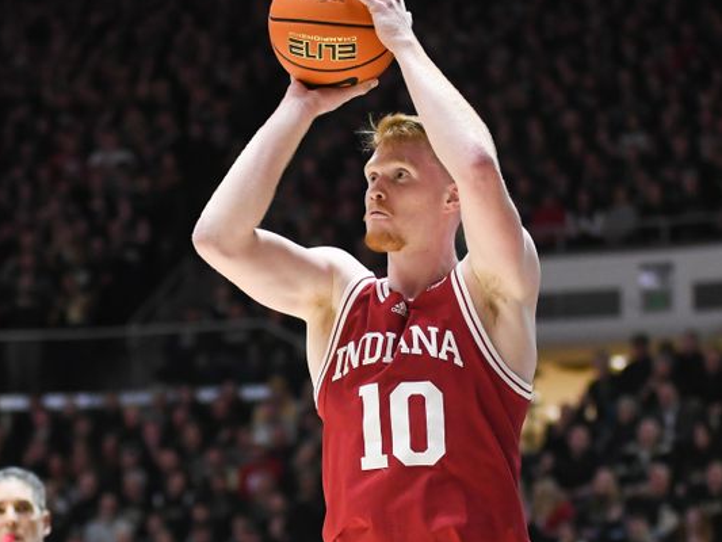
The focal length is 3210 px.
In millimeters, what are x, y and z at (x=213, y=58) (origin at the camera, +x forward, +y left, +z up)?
(41324, 1899, 2727)

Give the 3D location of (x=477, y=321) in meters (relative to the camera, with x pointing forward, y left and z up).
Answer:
(7.83, -0.28, -0.12)

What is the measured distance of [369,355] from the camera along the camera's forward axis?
794 centimetres

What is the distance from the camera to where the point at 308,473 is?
985 inches

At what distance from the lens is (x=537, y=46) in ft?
125

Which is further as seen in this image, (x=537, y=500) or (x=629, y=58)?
(x=629, y=58)

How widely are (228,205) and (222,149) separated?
96.8 ft

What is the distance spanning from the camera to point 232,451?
88.3 feet

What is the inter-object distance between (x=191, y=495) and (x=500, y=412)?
18168 mm

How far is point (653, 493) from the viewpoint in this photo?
73.2ft

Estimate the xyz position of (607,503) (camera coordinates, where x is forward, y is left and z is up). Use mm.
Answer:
(22762, -1746, -1645)

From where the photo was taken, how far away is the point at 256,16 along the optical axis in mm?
43568

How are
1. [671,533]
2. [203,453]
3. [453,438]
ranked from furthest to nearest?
[203,453]
[671,533]
[453,438]

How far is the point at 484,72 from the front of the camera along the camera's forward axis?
38268mm

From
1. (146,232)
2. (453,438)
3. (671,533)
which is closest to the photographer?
(453,438)

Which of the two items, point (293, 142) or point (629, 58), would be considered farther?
point (629, 58)

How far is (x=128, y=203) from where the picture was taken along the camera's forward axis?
1399 inches

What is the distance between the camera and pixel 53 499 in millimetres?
26220

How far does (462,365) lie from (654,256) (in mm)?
24699

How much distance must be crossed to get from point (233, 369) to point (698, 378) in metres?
5.46

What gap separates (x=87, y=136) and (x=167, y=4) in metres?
5.19

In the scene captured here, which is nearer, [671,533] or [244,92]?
[671,533]

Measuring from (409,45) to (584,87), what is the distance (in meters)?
28.1
